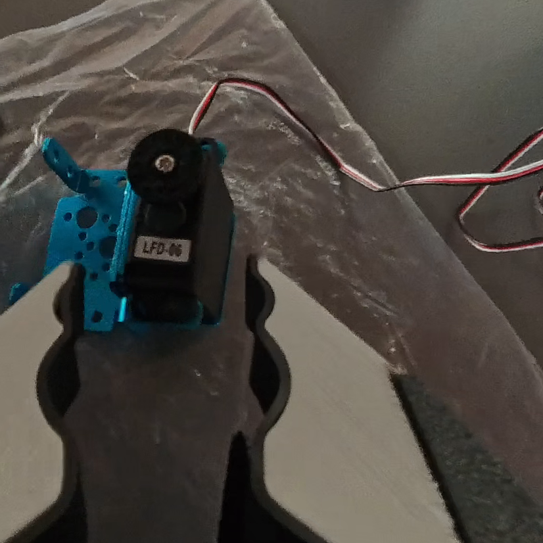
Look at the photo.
(1) How far into the scene is pixel (x=388, y=220), counting from the camera? Report lengths in cm. Round it. Answer in a sentence.
Solution: Pixel (x=388, y=220) appears at a camera distance of 21 cm.
(2) ok so pixel (x=441, y=50) and pixel (x=45, y=392), which one is further away from the camera in this shot
Answer in a sentence.
Solution: Between pixel (x=441, y=50) and pixel (x=45, y=392), the object deeper in the scene is pixel (x=441, y=50).
(3) depth of pixel (x=207, y=93)
Report lengths in cm. Round it. Answer in a sentence.
Solution: From where the picture was taken, pixel (x=207, y=93) is about 22 cm away.
(4) Find the distance between pixel (x=538, y=276) and the camera. Report lengths in cm. Round it. Answer in a sentence.
Solution: The distance from the camera to pixel (x=538, y=276) is 22 cm.
